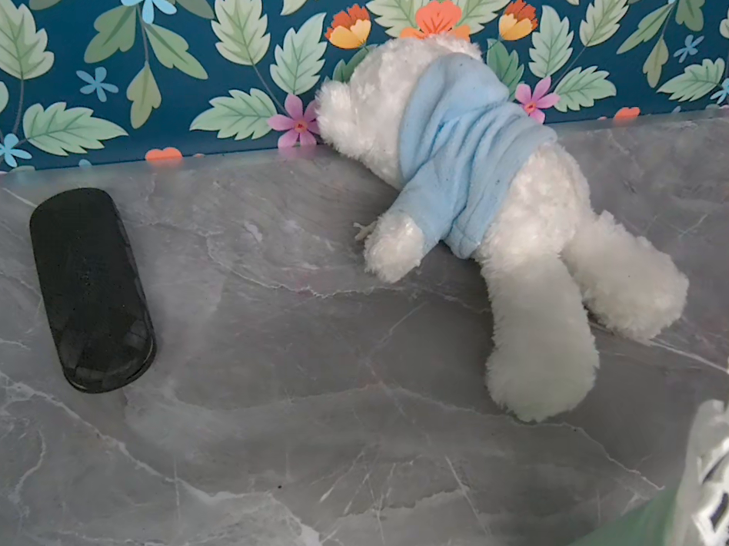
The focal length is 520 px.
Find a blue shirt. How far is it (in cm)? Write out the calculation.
Location: (471, 136)
Edges: (410, 216), (504, 85)
Size in the image = √((504 - 410)² + (216 - 85)²) = 161 px
Real size ≈ 11.4 cm
Distance = focal length × real size / size in the image = 520 × 11.4 / 161 = 36.8 cm
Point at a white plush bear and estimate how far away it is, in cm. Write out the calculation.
Location: (614, 273)
Edges: (350, 79), (595, 346)
Size in the image = √((595 - 350)² + (346 - 79)²) = 362 px
Real size ≈ 25.8 cm
Distance = focal length × real size / size in the image = 520 × 25.8 / 362 = 37.1 cm
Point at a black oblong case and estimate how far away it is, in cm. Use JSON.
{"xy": [91, 289], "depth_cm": 35.1}
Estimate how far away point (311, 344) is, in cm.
38.4
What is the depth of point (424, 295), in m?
0.418
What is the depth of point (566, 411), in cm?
37.4
